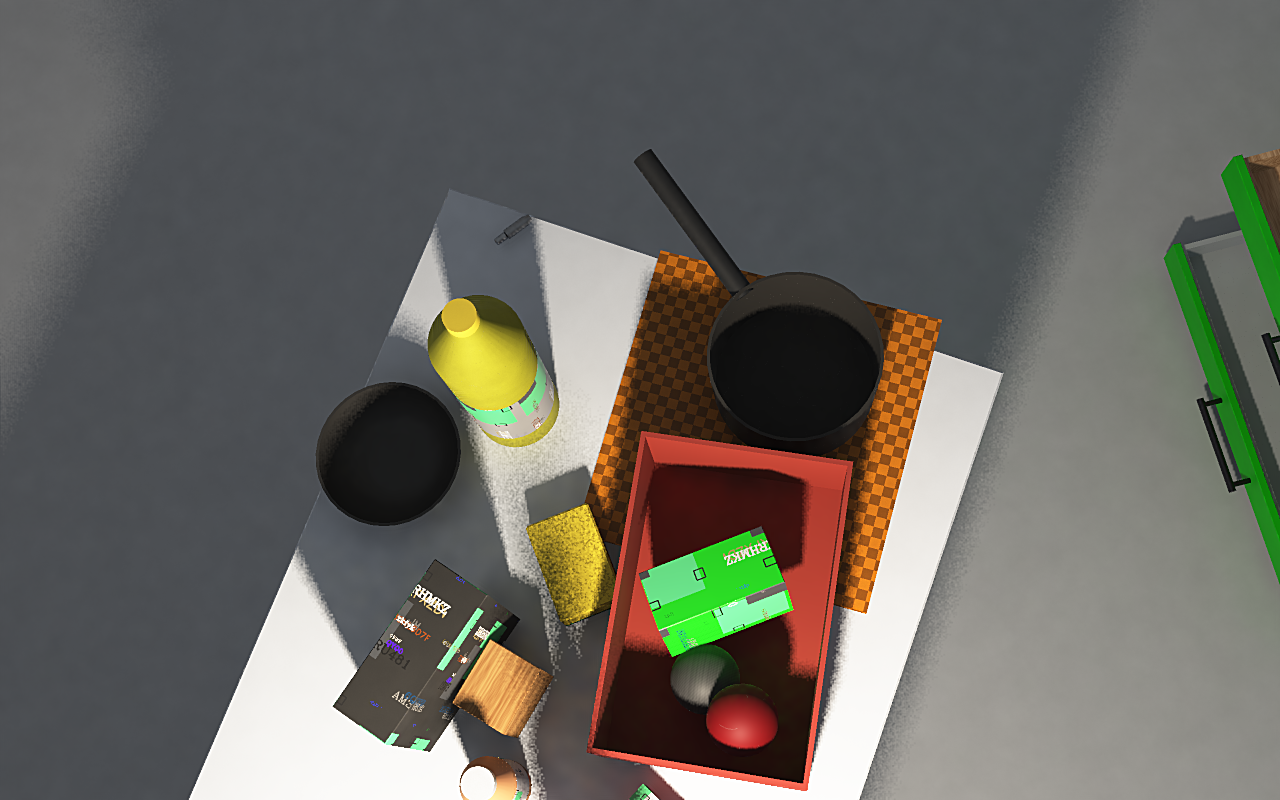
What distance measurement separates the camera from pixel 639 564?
1.581 m

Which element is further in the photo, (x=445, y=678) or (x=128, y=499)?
(x=128, y=499)

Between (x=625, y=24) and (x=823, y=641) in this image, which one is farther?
(x=625, y=24)

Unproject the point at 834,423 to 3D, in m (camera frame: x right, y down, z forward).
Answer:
(0.196, 0.024, 1.600)

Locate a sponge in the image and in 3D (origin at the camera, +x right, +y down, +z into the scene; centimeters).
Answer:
(574, 563), at (-6.4, 16.0, 155.2)

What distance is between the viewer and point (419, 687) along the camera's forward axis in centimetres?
138.7

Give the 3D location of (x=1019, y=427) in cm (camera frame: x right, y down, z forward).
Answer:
(58.8, 4.3, 245.7)

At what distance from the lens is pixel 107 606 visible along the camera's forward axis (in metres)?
2.506

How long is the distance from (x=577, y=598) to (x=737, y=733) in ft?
0.705

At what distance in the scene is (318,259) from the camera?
262.4cm

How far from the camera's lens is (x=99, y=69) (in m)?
2.747

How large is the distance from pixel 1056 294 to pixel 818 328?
1.003 meters

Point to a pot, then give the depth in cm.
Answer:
(782,345), 162.4 cm

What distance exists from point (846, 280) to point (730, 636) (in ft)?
3.601

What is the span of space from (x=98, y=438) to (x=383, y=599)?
1.168 m

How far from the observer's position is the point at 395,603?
1.597m

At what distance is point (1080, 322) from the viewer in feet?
8.170

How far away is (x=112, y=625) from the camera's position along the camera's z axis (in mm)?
2498

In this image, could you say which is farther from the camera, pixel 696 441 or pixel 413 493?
pixel 413 493
